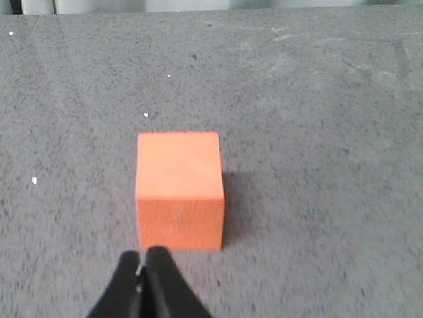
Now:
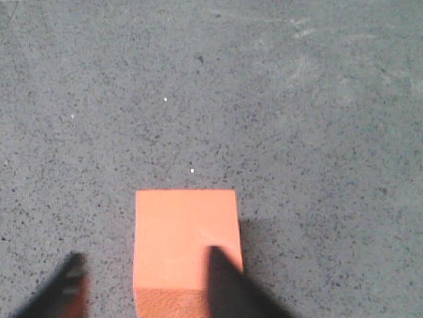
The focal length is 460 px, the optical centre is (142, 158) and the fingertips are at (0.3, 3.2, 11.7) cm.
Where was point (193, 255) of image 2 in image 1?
[184, 177]
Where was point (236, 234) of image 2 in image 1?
[218, 163]
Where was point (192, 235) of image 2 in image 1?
[183, 163]
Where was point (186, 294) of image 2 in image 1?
[178, 205]
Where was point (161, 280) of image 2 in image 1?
[158, 193]
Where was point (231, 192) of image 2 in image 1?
[215, 136]
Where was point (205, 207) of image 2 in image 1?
[194, 145]
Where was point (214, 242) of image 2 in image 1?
[201, 168]
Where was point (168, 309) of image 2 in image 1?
[164, 222]
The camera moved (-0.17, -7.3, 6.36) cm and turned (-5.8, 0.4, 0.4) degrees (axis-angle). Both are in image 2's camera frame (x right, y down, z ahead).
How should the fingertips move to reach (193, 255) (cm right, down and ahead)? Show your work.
Match in image 1: (184, 177)
Lens distortion: small
With the camera's turn undone = (184, 177) rotated by (5.8, -0.4, -0.4) degrees = (181, 130)
Shift in y = 130 - 255 = -125 px
Pixels from centre = 130 - 158 = -28 px
Depth = (focal length · move down - pixels from centre · move ahead) / shift = (460 · (-7.3) - (-28) · 6.36) / (-125) = (-3358 - (-178.08)) / (-125) = -3179.92 / (-125) = 25.4 cm
Right of the camera = (x - centre x) · depth / focal length = (193 - 142) · 25.4 / 460 = 2.8 cm
Down from the camera = (y - centre y) · depth / focal length = (255 - 158) · 25.4 / 460 = 5.4 cm
Offset = (right, down, depth) - fingertips = (2.8, 5.4, 25.4) - (0.3, 3.2, 11.7) = (2.5, 2.2, 13.7) cm
Would the fingertips close on that exact spot? no
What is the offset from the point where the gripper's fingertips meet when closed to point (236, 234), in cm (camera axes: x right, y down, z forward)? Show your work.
Match in image 1: (218, 163)
Lens distortion: small
With the camera's turn undone = (218, 163) rotated by (5.8, -0.4, -0.4) degrees = (215, 116)
Shift in y = 116 - 234 = -118 px
Pixels from centre = 116 - 158 = -42 px
Depth = (focal length · move down - pixels from centre · move ahead) / shift = (460 · (-7.3) - (-42) · 6.36) / (-118) = (-3358 - (-267.12)) / (-118) = -3090.88 / (-118) = 26.2 cm
Right of the camera = (x - centre x) · depth / focal length = (236 - 142) · 26.2 / 460 = 5.4 cm
Down from the camera = (y - centre y) · depth / focal length = (234 - 158) · 26.2 / 460 = 4.3 cm
Offset = (right, down, depth) - fingertips = (5.4, 4.3, 26.2) - (0.3, 3.2, 11.7) = (5.1, 1.1, 14.5) cm
Would the fingertips close on that exact spot? no
